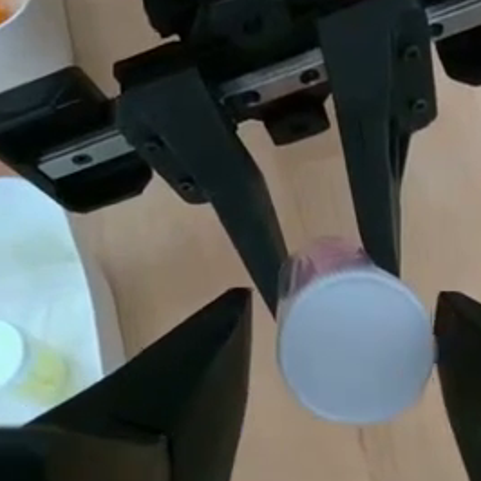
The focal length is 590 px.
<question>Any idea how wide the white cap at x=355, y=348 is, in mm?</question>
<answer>approximately 26 millimetres</answer>
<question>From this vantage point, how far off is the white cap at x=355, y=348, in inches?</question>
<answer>approximately 3.8 inches</answer>
